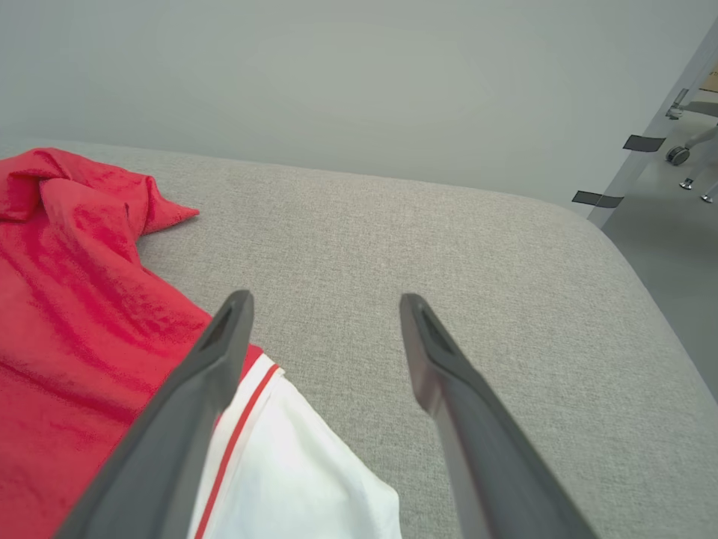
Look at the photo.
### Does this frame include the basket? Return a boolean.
False

